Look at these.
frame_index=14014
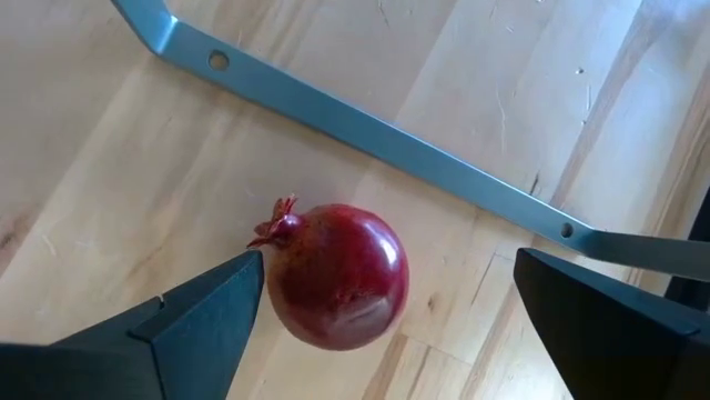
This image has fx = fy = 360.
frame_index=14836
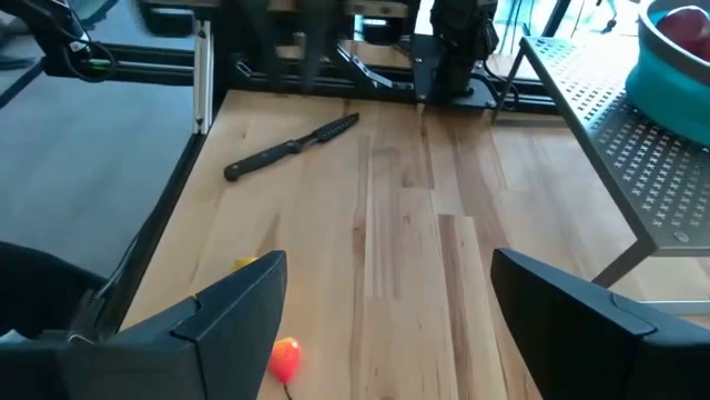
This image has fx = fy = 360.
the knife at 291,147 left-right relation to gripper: Left
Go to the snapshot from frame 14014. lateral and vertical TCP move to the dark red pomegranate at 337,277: Left by 0.7 inches, down by 0.0 inches
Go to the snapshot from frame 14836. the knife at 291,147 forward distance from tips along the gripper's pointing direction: 15.3 inches
